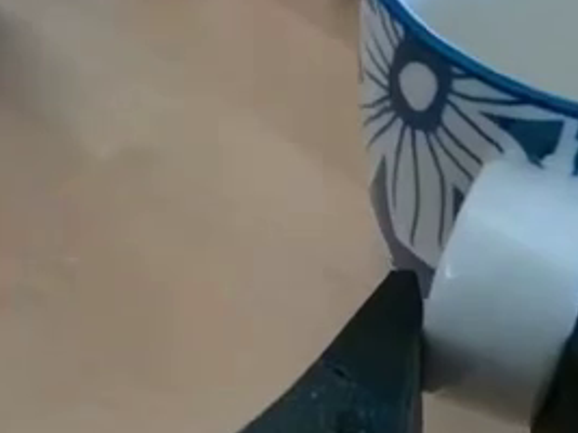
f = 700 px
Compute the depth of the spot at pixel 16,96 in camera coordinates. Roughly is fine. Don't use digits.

Twenty-six centimetres.

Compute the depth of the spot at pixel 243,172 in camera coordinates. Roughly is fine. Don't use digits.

Twenty-three centimetres.

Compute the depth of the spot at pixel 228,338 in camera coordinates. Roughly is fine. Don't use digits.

Nineteen centimetres.

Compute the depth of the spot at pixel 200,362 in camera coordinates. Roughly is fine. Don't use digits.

Nineteen centimetres.

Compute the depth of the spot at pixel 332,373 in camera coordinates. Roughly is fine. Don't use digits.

Seven centimetres.

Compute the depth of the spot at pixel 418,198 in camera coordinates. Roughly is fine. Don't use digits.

Eleven centimetres.

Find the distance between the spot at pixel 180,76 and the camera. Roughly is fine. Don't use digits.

Twenty-six centimetres.

